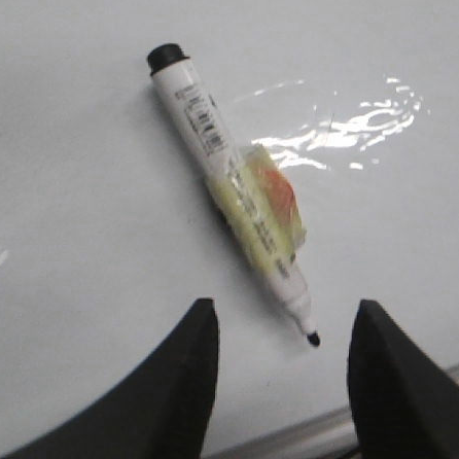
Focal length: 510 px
Query: How far ahead of your fingertips is the marker at x=234, y=176, counting only the way the gripper faces?
Result: Estimated 0.072 metres.
Query: In the wrist view, how should the gripper be shifted to sit in line with the marker at x=234, y=176?
Result: Needs 0.017 metres to the left and 0.014 metres up to point at the marker at x=234, y=176.
